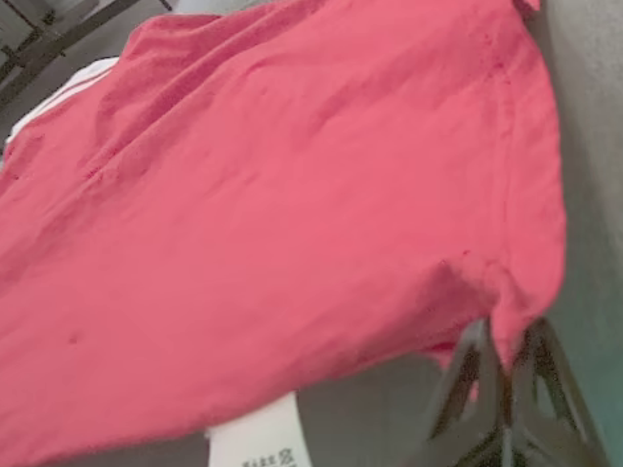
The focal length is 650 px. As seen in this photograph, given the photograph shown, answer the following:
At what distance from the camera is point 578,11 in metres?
0.219

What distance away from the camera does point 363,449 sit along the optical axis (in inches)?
6.37

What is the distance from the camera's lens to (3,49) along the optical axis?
2997mm

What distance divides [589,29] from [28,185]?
0.293 metres

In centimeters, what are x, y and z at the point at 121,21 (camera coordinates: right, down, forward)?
(-66.6, -77.1, 273.4)

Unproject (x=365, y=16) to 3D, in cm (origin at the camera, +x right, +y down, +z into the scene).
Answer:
(2.2, -8.7, 27.1)

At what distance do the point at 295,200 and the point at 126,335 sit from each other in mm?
65

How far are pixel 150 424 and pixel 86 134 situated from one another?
9.14 inches

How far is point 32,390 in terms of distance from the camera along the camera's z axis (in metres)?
0.223

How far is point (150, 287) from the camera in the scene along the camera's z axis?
232 mm

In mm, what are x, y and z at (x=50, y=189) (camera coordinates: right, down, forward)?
(-119, -20, 358)

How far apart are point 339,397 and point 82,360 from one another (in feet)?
0.279

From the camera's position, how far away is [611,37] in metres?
0.199

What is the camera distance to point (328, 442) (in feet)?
0.559

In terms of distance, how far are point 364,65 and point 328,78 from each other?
0.052 ft

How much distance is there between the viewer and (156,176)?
297 mm

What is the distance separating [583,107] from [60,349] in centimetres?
18.1

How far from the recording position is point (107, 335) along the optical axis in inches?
8.77
